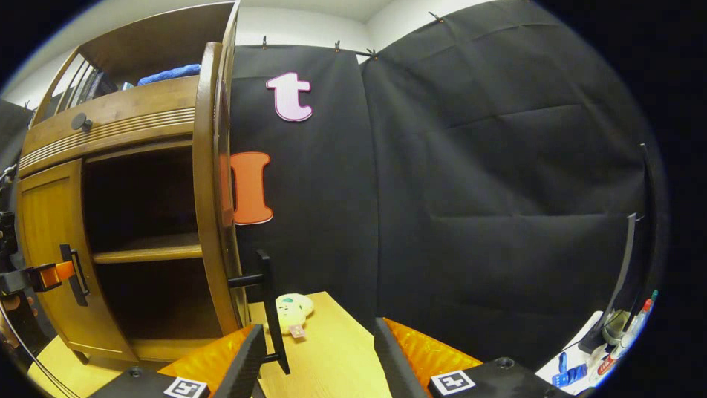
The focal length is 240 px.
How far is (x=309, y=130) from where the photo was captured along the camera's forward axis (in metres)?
0.839

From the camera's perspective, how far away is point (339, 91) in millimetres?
919

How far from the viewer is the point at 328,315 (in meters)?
0.524

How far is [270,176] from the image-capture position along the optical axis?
30.20 inches

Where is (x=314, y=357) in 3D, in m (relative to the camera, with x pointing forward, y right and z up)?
(0.338, -0.058, -0.325)

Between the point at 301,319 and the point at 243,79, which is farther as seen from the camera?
the point at 243,79

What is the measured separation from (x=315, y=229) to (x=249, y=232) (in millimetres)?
229

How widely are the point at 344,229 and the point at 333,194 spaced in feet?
0.502

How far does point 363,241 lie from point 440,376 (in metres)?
0.853

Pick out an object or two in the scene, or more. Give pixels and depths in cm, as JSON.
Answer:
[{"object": "pale wood tabletop", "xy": [333, 374], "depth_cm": 29.0}]

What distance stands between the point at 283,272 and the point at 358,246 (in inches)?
11.99

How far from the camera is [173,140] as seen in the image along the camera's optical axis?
9.75 inches

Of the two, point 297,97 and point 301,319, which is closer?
point 301,319

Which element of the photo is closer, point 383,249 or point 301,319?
point 301,319

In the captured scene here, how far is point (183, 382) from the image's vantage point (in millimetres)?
43

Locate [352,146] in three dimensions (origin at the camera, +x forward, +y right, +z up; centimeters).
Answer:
(91.3, 0.1, 23.3)

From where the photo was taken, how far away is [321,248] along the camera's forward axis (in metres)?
0.828

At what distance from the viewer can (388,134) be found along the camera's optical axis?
0.962 metres
